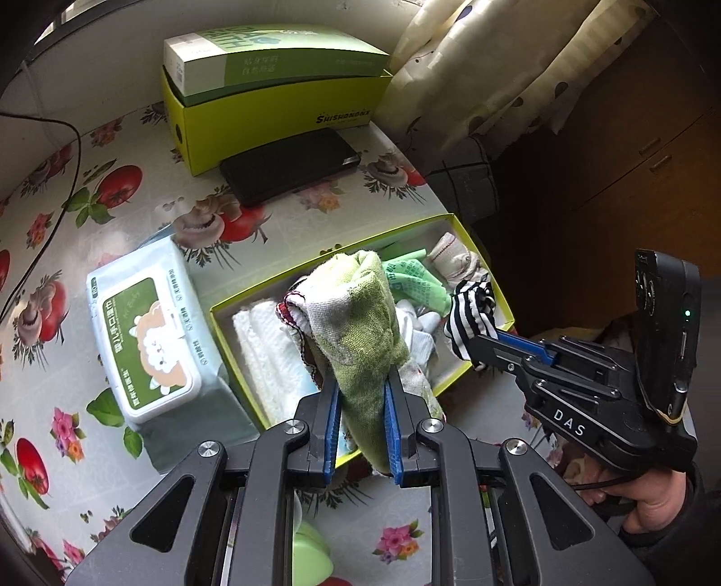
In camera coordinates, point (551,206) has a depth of 71 cm.
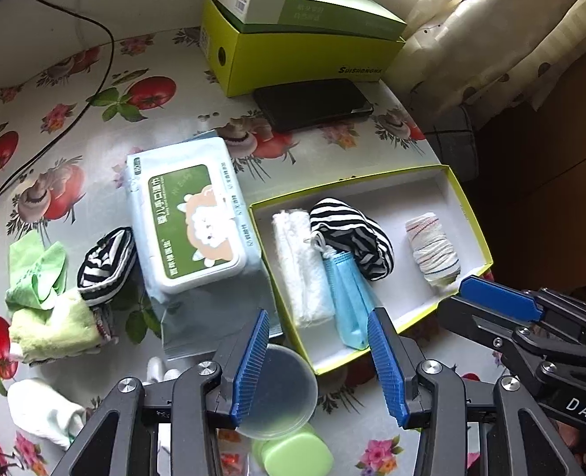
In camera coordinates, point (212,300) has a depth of 18 cm.
